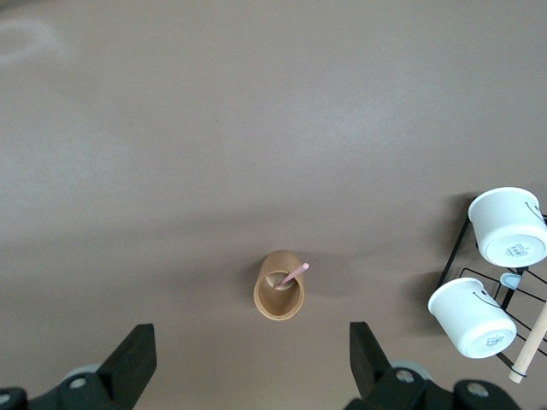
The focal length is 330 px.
### How far must the end effector move forward until its tips are level with the tan brown cylindrical cup at [279, 303] (cm)? No need to be exact. Leave out the unit.
39

### Left or right of the claw is the tan brown cylindrical cup at [279, 303]?
right

